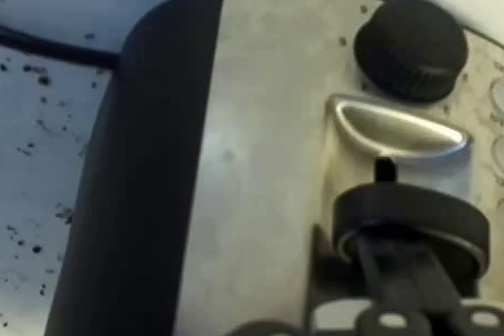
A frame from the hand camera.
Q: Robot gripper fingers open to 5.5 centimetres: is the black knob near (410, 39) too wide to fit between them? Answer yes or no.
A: No.
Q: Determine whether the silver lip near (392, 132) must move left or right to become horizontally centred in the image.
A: left
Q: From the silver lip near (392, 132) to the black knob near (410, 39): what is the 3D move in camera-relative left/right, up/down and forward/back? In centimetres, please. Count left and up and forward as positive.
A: -0.5, 2.6, 0.3
